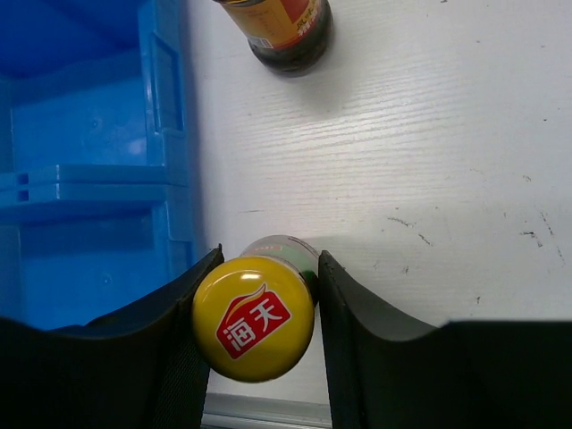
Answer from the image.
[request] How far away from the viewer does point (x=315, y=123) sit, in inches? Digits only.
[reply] 10.9
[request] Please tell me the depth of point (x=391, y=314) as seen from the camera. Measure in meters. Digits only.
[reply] 0.083
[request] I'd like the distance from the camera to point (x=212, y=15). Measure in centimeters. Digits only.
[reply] 30.3
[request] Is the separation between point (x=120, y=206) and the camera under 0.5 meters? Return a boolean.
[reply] true
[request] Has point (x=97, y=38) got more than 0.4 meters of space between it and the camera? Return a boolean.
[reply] false
